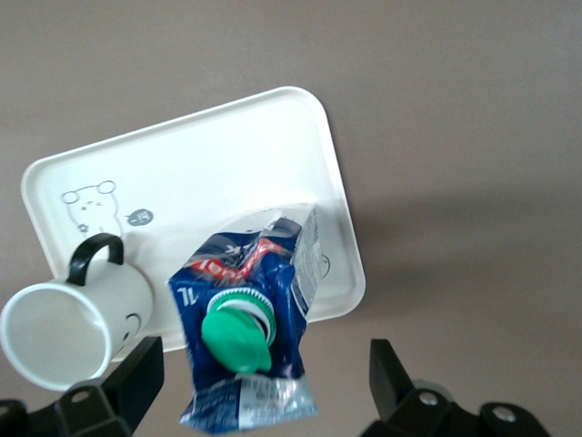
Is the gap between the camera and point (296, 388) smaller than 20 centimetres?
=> yes
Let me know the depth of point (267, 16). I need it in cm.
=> Estimated at 31 centimetres.
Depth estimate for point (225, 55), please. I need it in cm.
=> Approximately 32 centimetres.
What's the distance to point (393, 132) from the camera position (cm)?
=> Approximately 32 centimetres.
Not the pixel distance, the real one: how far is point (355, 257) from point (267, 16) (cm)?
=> Close to 23 centimetres.
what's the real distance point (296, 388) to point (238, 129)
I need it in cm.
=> approx 24 centimetres
